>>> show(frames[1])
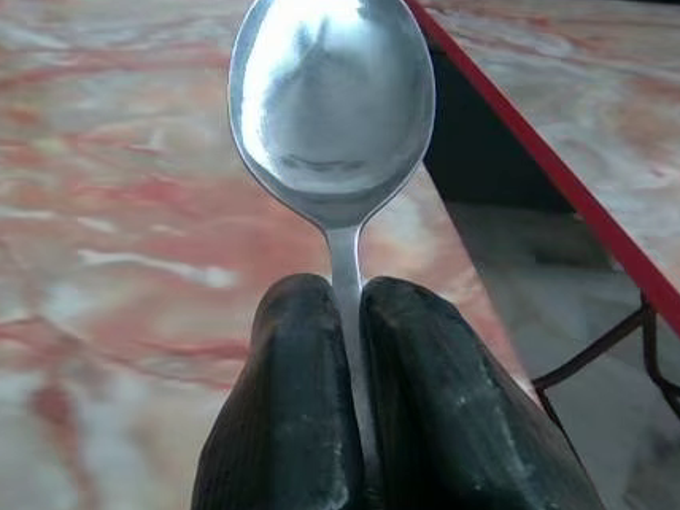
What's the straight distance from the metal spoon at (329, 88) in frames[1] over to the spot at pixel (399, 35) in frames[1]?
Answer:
19mm
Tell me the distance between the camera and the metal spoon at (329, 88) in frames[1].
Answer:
131mm
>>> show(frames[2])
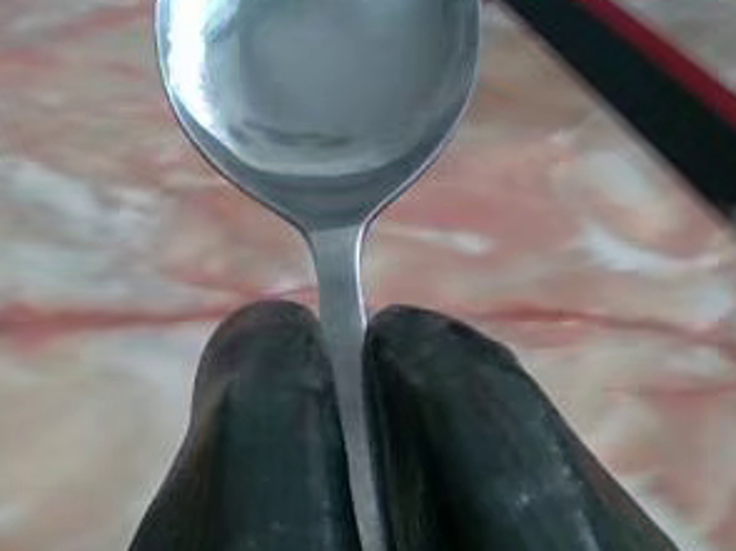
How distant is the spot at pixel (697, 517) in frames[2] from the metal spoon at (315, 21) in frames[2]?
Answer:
226mm
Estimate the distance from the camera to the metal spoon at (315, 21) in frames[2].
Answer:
128mm
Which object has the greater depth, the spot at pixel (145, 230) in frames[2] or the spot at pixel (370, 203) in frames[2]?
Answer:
the spot at pixel (145, 230) in frames[2]
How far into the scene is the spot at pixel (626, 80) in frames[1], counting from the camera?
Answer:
648mm
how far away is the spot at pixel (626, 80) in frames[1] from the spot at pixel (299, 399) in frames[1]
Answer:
673mm
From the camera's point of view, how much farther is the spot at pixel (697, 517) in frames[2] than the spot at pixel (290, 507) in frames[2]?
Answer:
240mm
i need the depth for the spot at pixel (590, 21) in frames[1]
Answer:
874mm
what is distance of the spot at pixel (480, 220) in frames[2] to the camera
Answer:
433mm
